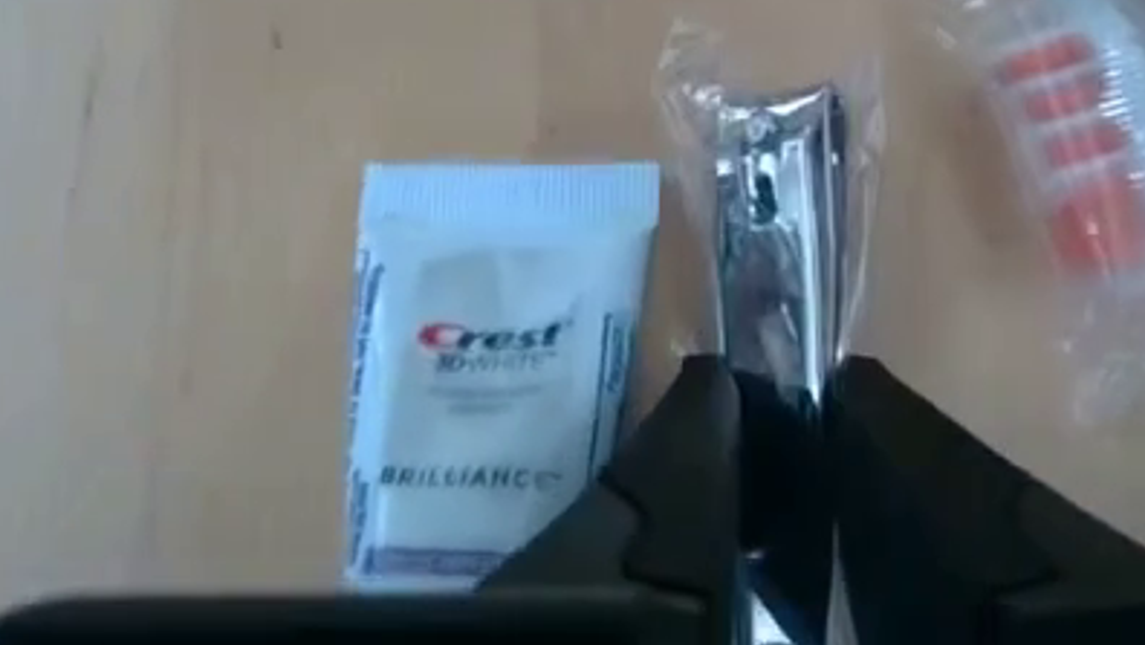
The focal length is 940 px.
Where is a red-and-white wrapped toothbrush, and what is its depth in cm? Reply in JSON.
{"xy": [1051, 56], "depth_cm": 11.5}
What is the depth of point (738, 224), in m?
0.109
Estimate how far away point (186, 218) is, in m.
0.111
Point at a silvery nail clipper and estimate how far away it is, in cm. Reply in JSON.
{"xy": [782, 201], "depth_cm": 11.0}
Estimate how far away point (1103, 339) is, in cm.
10.8
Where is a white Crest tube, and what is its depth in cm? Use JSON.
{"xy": [492, 368], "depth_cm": 10.2}
